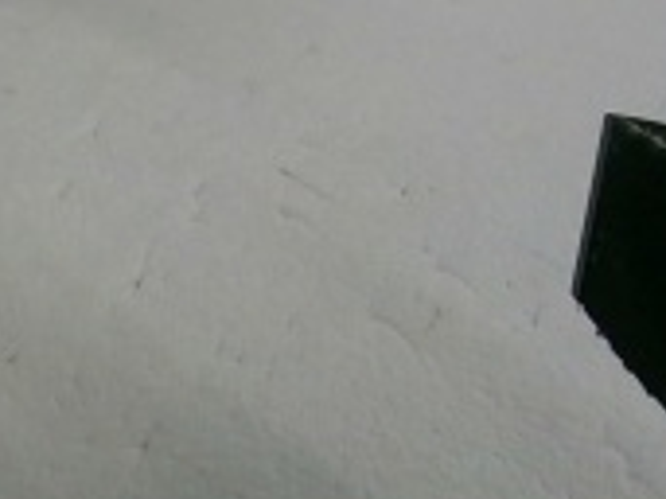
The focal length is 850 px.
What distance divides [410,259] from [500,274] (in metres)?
0.018

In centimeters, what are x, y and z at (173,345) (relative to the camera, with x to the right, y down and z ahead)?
(-2.9, 1.7, 15.3)

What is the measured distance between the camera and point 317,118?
0.643ft

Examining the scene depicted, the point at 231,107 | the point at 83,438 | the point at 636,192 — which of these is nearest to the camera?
the point at 636,192

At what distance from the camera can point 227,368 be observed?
15.2 centimetres

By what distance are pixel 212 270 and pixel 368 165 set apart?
4.6cm

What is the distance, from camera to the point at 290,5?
220 mm

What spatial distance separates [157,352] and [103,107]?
0.065 meters

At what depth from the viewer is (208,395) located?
148 mm

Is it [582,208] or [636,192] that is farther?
[582,208]

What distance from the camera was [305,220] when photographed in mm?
177

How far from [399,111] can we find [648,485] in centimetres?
9.4

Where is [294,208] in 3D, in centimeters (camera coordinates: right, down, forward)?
(-0.9, -0.9, 17.8)

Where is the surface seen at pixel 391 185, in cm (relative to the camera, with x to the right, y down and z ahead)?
(1.2, -1.4, 18.7)

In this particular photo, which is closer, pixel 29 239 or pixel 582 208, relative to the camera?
pixel 29 239

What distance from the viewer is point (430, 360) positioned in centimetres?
16.2

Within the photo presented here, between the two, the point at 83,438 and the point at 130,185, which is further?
the point at 130,185

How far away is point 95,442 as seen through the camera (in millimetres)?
138

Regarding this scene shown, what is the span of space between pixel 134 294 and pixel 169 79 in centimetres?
6.1

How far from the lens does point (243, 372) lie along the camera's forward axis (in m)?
0.152

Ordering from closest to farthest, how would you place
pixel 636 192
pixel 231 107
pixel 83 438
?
pixel 636 192 → pixel 83 438 → pixel 231 107

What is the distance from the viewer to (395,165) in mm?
192

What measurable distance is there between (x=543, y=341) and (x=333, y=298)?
0.040 meters
